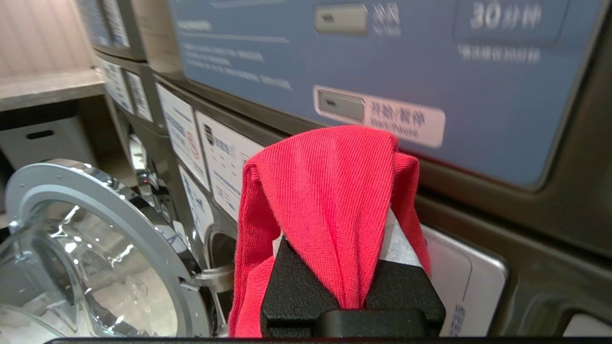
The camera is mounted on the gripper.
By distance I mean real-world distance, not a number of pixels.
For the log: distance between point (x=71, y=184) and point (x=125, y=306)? 21.8cm
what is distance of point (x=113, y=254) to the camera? 49.0cm
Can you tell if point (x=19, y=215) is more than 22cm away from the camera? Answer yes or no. Yes
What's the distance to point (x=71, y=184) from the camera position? 49.4cm
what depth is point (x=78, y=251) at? 50.2cm
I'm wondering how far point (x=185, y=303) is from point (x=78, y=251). 19.8cm
